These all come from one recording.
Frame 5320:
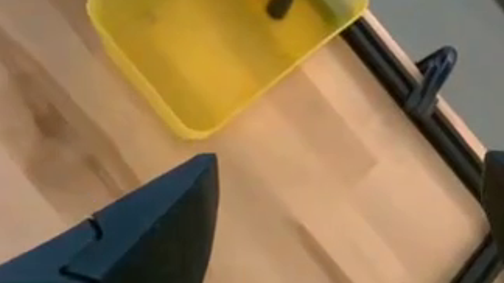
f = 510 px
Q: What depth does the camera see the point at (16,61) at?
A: ~38.9 centimetres
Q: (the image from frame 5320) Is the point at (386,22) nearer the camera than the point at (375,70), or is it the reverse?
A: The point at (375,70)
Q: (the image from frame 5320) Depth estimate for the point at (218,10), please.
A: ~43.3 centimetres
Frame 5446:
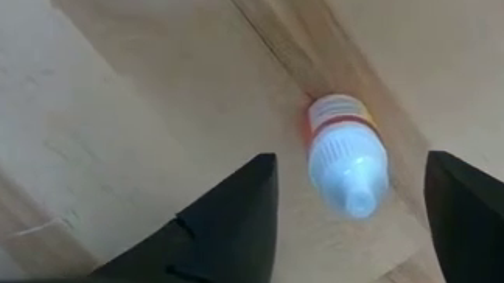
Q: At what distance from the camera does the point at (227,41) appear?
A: ~13.5 centimetres
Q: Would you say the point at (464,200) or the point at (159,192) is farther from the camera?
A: The point at (159,192)
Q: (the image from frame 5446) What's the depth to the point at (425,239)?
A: ~15.1 centimetres
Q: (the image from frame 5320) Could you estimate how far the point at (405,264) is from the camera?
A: ~42.0 centimetres
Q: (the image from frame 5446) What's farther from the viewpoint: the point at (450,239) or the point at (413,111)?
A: The point at (413,111)
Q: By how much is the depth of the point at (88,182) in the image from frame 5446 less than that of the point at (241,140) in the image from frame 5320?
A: 26.1 centimetres
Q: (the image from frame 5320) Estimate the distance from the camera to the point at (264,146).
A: ~41.6 centimetres
